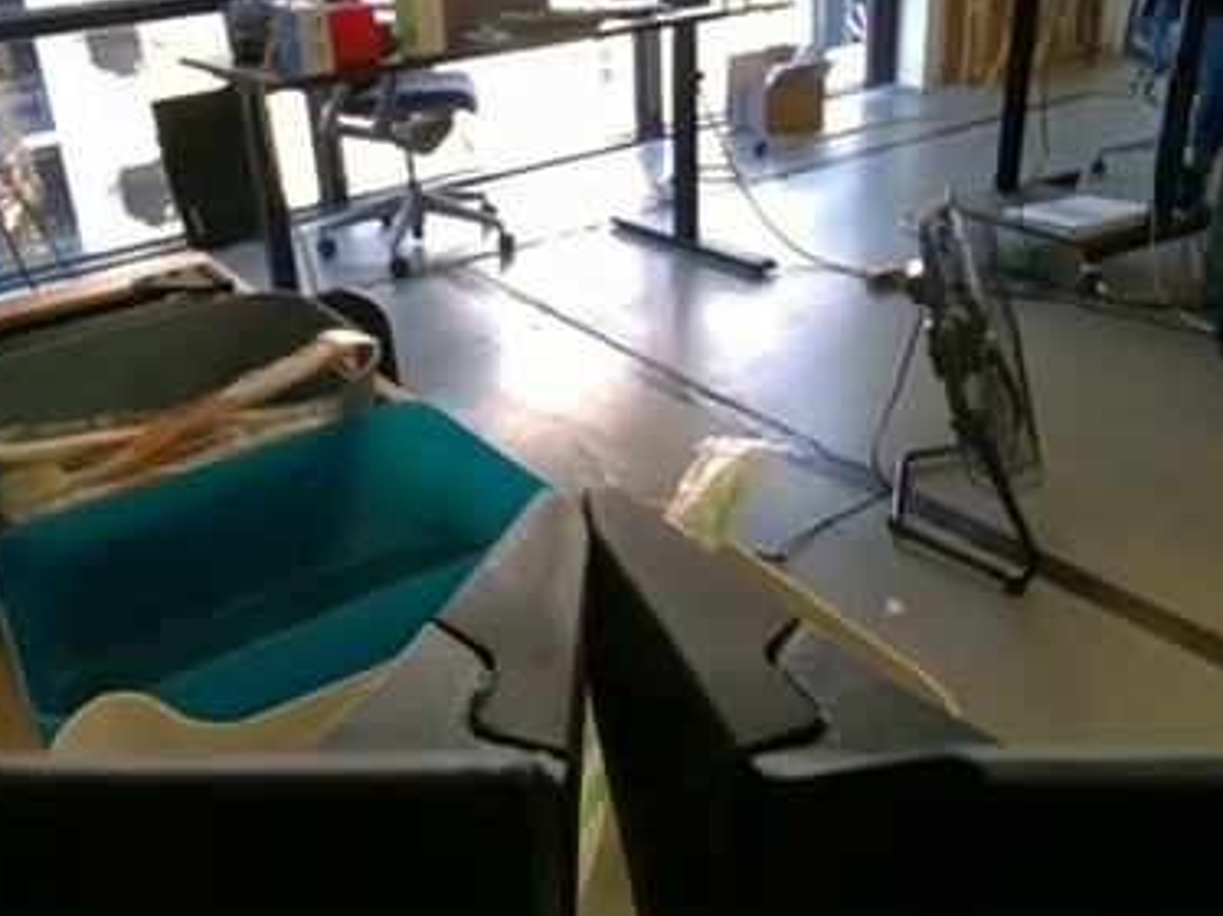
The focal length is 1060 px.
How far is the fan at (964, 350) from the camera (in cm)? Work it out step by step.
True size ≈ 58.9 cm
Edge pixels: (964, 220), (964, 564)
Apparent size = 564 - 220 = 344 px
Depth = focal length * true size / apparent size = 1060 * 58.9 / 344 = 181.5 cm
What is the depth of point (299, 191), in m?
3.708
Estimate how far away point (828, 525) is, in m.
1.938
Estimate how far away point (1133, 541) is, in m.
1.821
